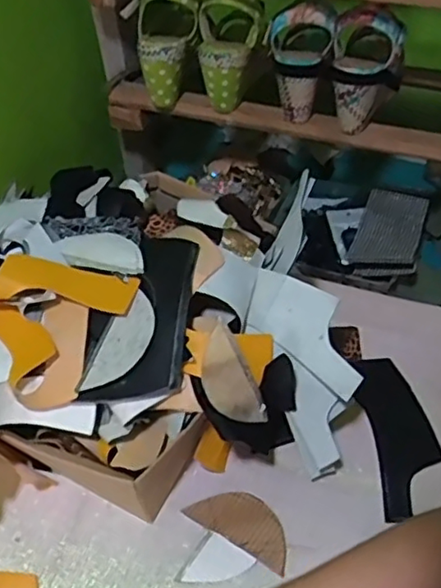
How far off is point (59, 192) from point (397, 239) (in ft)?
1.521

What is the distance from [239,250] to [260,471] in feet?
0.758

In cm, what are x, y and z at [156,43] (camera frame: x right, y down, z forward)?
(-8.1, -31.8, 79.5)

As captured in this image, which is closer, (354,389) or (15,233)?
(354,389)

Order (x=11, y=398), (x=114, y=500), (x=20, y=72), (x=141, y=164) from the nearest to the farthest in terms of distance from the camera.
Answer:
(x=11, y=398) < (x=114, y=500) < (x=20, y=72) < (x=141, y=164)

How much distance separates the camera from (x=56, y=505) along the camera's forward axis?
62.6 cm

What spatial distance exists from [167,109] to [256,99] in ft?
0.412

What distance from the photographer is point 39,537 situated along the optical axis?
60.8cm

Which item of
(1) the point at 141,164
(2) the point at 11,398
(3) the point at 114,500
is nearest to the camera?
(2) the point at 11,398

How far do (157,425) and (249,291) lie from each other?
0.155 m

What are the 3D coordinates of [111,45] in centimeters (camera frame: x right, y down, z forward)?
(-15.9, -36.3, 91.7)

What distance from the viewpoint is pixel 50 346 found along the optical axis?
0.577m

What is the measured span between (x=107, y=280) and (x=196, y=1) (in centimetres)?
41.2

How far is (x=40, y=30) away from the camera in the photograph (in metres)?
0.856

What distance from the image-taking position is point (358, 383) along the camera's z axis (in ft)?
1.849

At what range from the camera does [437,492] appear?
63.2 centimetres

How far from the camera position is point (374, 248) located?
34.52 inches

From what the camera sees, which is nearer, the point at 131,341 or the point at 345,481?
the point at 131,341

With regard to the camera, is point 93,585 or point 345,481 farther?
point 345,481

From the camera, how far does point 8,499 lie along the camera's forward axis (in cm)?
62.9

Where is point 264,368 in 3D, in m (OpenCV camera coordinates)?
(0.040, 0.069, 0.580)

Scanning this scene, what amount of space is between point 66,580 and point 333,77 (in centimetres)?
61.7

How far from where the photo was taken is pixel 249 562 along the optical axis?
57.6 cm
